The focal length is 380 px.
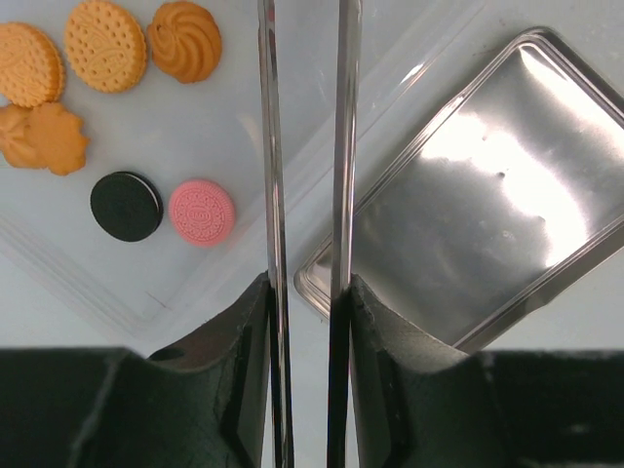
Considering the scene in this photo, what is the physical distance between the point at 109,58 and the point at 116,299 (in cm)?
17.3

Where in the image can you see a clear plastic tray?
(245, 97)

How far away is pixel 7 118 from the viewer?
241 mm

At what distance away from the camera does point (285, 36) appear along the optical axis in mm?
203

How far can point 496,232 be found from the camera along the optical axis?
22.0cm

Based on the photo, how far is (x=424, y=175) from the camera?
21.5cm

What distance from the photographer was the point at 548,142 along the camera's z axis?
19.8 centimetres

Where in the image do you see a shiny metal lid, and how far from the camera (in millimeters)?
[487,195], 213 millimeters

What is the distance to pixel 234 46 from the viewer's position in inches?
8.26

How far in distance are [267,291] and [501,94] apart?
0.523ft

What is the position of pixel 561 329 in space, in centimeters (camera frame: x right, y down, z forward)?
(15.3, 5.7, 23.4)

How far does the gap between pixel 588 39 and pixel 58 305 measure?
39.1cm

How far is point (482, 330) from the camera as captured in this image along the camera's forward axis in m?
0.244

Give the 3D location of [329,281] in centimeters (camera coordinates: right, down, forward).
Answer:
(0.9, 2.9, 25.1)

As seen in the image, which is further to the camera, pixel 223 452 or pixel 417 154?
pixel 417 154

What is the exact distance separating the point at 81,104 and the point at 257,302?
0.690ft

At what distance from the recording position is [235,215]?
0.246 meters

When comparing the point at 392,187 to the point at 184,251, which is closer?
the point at 392,187
